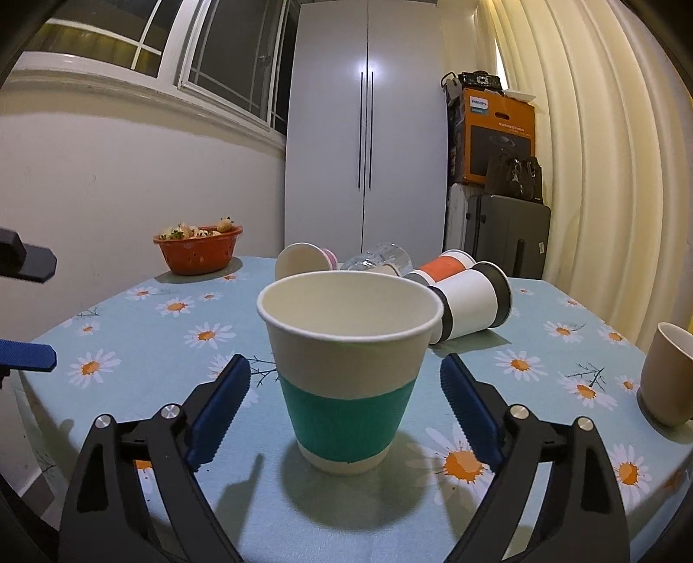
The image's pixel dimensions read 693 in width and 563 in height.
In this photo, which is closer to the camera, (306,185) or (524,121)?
(524,121)

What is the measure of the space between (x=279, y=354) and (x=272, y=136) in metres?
1.600

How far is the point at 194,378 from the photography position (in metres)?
0.176

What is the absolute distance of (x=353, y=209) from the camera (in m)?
1.572

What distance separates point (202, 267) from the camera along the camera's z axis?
424 millimetres

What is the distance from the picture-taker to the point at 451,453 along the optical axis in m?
0.122

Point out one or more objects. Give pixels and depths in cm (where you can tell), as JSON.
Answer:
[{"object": "beige cup", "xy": [667, 377]}, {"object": "teal sleeve", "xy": [348, 430], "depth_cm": 9.4}, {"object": "orange bowl", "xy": [197, 251], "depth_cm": 40.1}, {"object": "clear glass", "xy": [381, 260]}, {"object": "daisy tablecloth", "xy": [130, 342], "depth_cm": 20.6}]

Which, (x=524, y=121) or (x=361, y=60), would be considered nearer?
(x=524, y=121)

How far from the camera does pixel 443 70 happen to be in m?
1.183

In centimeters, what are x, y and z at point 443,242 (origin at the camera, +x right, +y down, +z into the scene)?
(62.5, -28.1, 155.6)

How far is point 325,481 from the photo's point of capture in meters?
0.108

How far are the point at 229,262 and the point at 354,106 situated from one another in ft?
4.592

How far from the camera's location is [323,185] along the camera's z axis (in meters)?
1.551

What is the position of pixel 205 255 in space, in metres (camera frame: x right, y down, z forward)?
(-0.238, -0.056, 0.414)

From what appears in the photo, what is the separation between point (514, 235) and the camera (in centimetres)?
98.5

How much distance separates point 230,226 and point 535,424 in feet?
1.871

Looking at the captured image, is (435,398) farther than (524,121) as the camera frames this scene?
No

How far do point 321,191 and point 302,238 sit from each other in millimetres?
328
